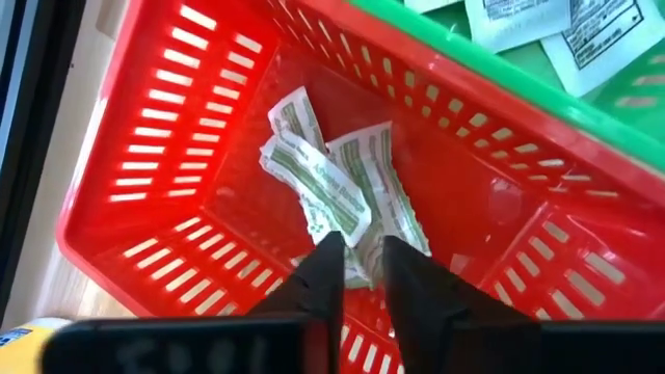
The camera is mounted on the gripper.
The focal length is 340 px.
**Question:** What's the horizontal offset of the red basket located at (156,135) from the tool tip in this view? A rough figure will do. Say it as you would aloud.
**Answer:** Seventy-six millimetres to the left

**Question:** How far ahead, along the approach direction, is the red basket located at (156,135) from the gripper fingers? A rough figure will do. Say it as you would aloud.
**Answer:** Twenty-five millimetres

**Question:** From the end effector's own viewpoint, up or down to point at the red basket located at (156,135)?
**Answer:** Up

